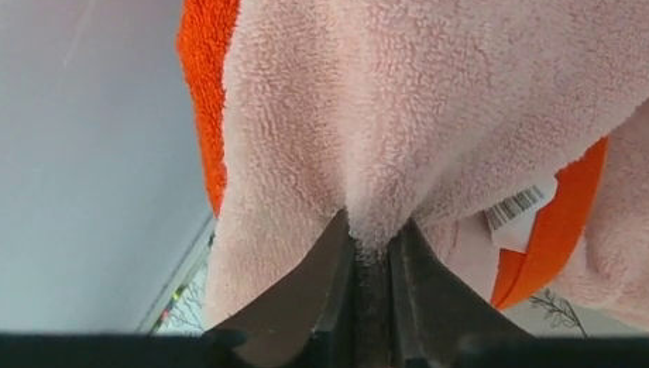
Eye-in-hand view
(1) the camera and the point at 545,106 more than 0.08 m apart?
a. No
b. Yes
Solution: b
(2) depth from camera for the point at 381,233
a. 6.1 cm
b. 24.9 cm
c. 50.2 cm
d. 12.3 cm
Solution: d
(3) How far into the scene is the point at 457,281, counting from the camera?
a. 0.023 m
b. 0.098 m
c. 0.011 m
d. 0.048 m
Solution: b
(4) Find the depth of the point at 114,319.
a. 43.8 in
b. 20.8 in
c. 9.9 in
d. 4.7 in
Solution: b
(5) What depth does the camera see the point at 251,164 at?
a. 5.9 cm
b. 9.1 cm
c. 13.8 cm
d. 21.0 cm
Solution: c
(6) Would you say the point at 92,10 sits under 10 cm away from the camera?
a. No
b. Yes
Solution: a
